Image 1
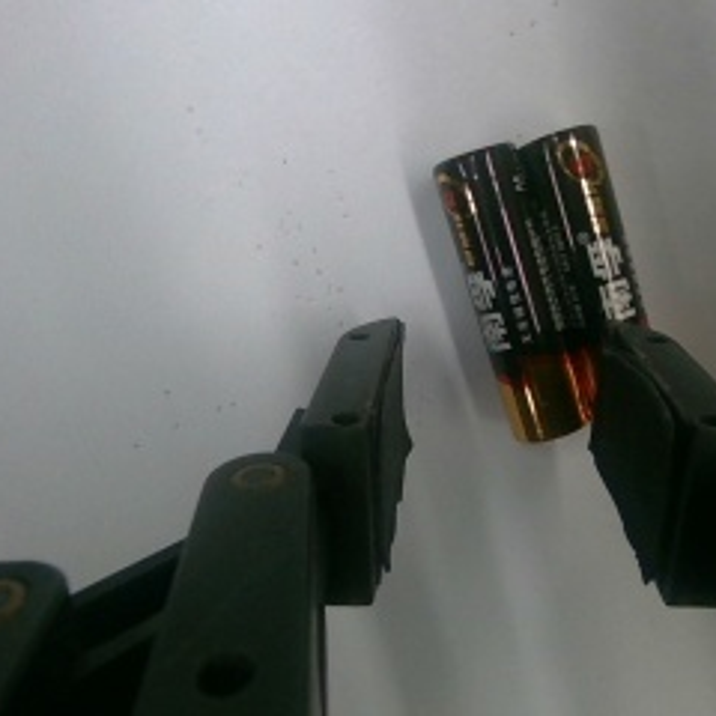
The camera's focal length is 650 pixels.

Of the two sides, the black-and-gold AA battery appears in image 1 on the right.
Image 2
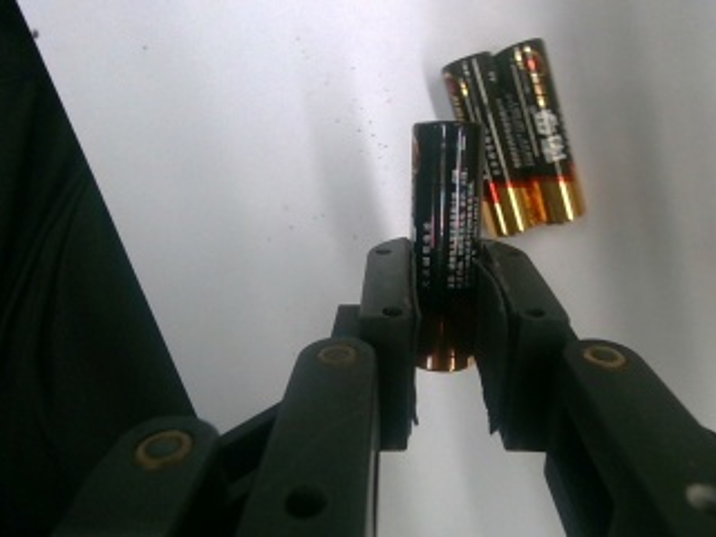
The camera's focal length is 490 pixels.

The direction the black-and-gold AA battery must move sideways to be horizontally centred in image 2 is left.
